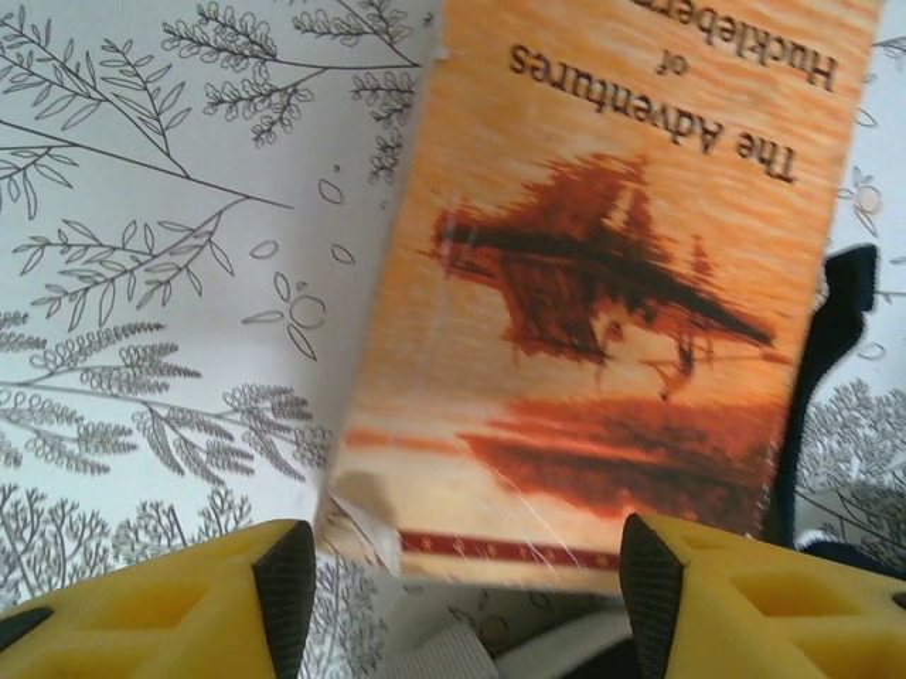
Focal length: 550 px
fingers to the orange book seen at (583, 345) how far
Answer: 0.049 meters.
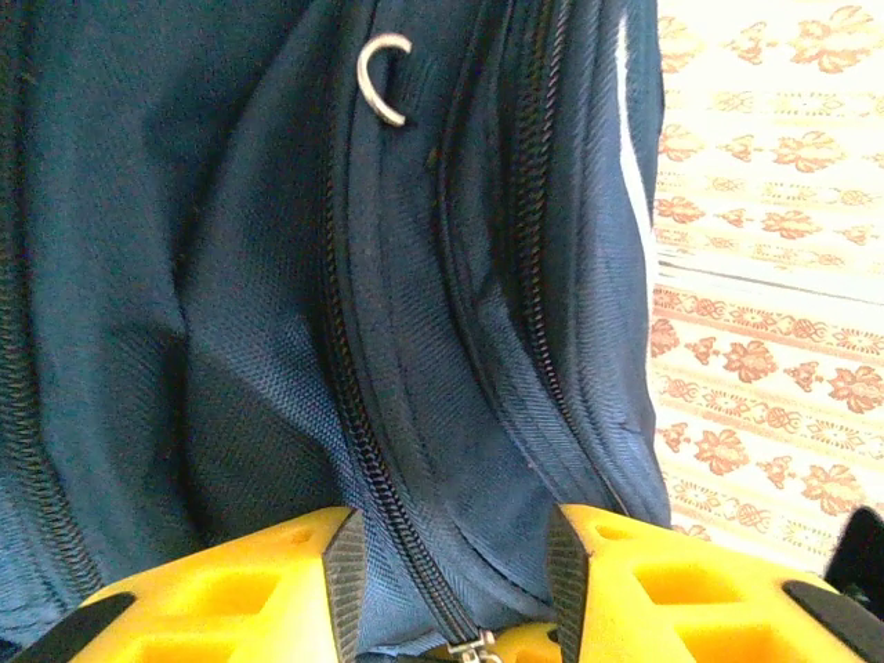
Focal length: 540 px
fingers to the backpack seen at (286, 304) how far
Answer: 0.050 meters.
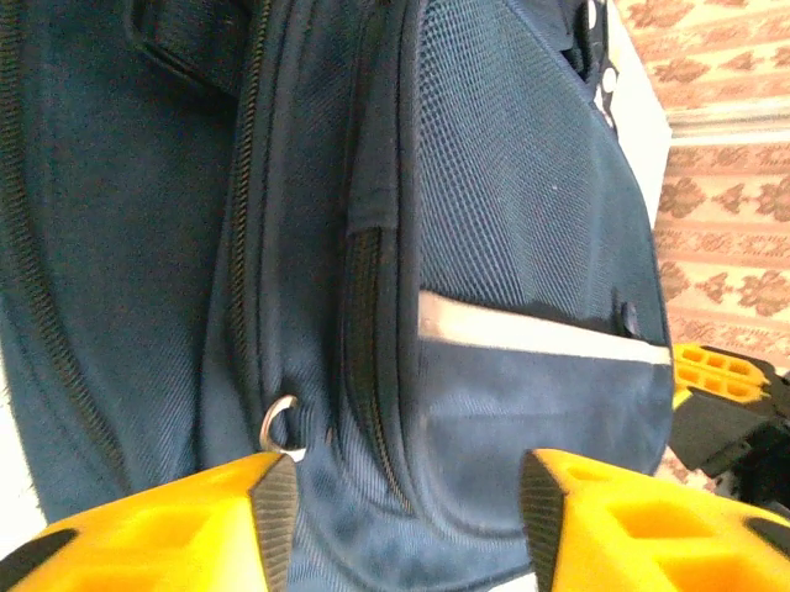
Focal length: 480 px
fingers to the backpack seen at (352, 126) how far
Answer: 0.085 meters.
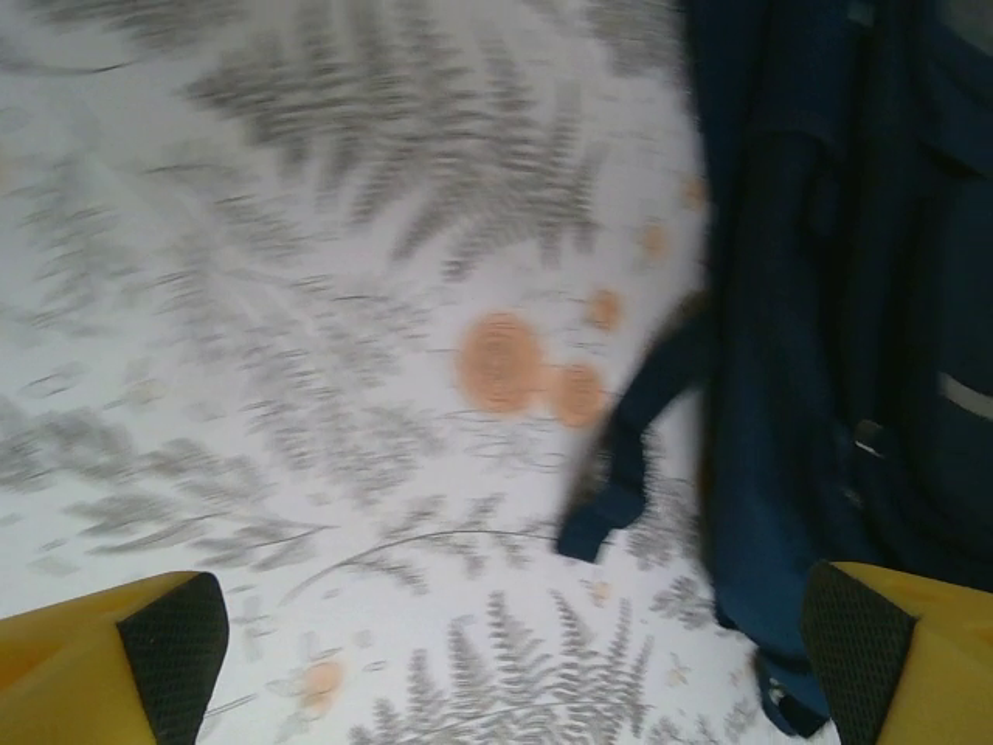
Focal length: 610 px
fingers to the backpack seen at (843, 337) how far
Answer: 0.215 meters.
